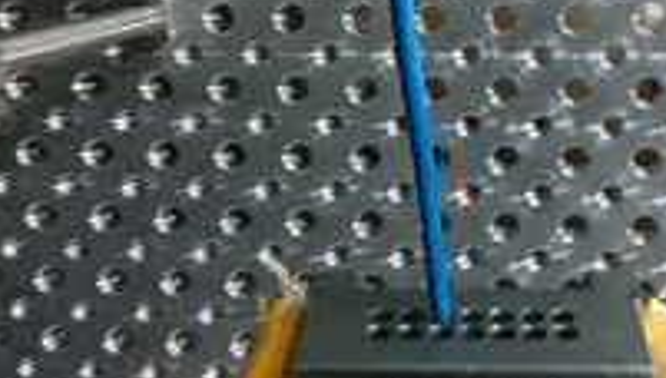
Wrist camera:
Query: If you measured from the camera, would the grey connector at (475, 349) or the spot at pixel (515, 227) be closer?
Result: The closer one is the grey connector at (475, 349).
